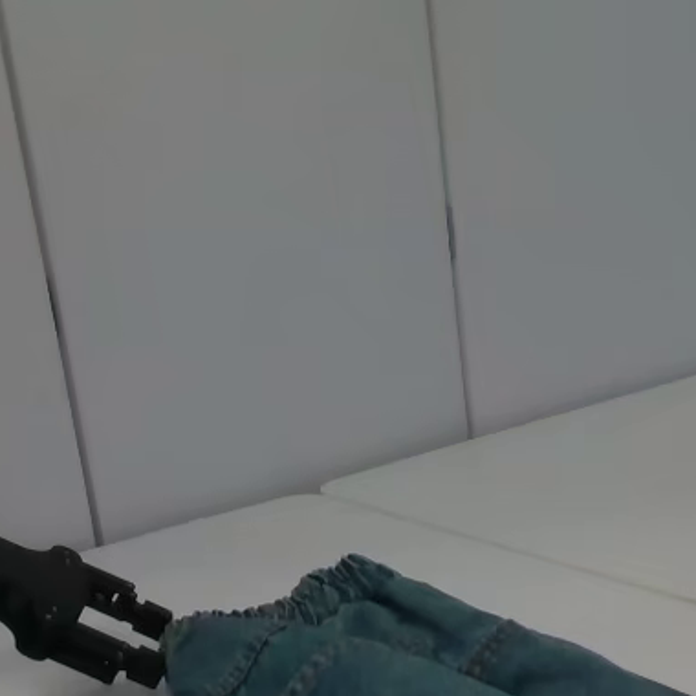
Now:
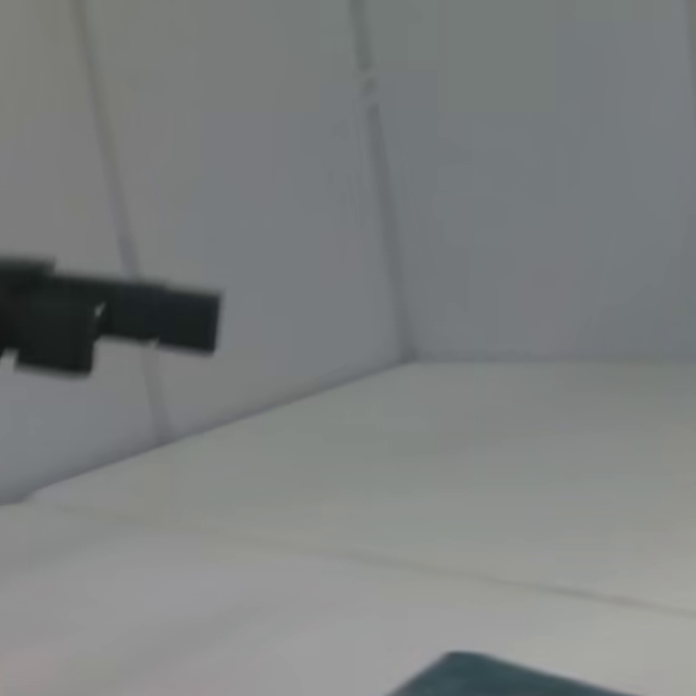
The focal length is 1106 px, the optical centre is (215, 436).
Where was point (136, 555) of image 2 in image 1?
[439, 572]
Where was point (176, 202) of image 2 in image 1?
[503, 179]
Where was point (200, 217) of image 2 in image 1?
[529, 194]
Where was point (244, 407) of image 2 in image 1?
[563, 403]
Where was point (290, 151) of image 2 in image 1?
[638, 119]
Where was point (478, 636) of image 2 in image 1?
out of view
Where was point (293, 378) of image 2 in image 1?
[623, 372]
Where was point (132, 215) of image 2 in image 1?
[454, 193]
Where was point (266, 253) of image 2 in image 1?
[601, 234]
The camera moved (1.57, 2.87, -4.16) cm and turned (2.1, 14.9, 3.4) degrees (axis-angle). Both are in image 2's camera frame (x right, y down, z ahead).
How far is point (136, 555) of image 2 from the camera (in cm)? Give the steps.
Same point in image 1: (439, 572)
Lens distortion: small
Corrected for the turn = (439, 572) rotated by (-2.1, -14.9, -3.4) degrees = (158, 606)
Disparity in y = 606 - 555 = 51 px
Pixels from centre = 606 - 436 = 170 px
Depth = (focal length * move down - pixels from centre * move ahead) / disparity = (1106 * 2.87 - 170 * (-4.16)) / 51 = (3174.22 - (-707.2)) / 51 = 3881.42 / 51 = 76.1 cm
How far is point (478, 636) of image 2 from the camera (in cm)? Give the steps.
Same point in image 1: out of view, so can't triangulate
Depth by eye: about 54.4 cm
